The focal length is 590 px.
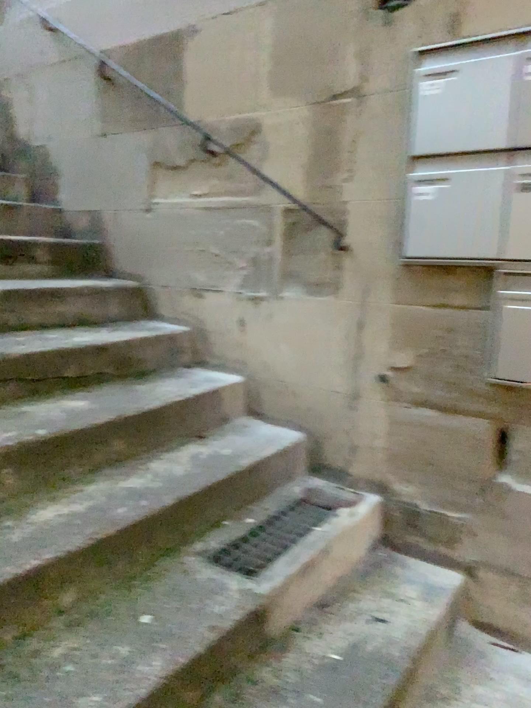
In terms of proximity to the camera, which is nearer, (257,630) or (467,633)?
(257,630)

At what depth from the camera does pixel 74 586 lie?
4.33 feet

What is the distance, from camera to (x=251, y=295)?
7.40ft

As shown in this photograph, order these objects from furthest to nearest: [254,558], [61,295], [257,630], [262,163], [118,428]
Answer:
1. [61,295]
2. [262,163]
3. [118,428]
4. [254,558]
5. [257,630]

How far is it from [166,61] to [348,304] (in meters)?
1.31

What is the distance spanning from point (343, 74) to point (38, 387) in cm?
142

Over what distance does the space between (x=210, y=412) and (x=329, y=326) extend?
1.69 feet

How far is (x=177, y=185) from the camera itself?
2416 mm

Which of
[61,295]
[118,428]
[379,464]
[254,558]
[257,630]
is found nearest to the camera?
[257,630]

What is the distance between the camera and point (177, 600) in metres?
1.37

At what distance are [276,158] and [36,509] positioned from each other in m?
1.41

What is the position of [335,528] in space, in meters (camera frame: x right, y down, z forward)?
(0.21, 0.55, 1.80)

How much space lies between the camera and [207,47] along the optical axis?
2.30m

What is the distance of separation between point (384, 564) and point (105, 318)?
1.41 m

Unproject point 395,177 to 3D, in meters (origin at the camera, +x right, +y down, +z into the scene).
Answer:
(0.41, -0.53, 1.85)

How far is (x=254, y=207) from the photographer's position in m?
2.20

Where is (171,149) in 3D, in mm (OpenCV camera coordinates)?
(-383, -812, 2436)

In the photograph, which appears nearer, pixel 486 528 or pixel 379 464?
pixel 486 528

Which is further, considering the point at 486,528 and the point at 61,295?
the point at 61,295

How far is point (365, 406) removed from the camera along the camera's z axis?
2.00m

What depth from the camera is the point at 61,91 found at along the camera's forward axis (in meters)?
2.92

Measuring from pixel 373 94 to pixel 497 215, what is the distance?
0.58m

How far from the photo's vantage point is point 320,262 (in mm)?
2055
